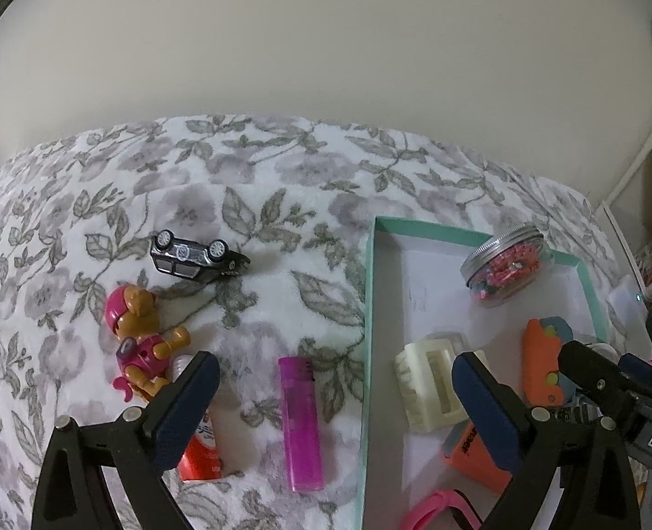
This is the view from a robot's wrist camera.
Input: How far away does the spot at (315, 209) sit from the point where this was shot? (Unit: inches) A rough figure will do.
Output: 9in
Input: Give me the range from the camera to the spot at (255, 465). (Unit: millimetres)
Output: 129mm
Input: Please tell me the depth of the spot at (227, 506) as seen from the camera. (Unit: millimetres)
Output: 111mm
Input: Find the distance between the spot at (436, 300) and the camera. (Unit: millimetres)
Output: 195mm
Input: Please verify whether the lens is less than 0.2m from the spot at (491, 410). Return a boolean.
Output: true
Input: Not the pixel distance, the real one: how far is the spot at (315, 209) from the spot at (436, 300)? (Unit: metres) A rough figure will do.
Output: 0.12m
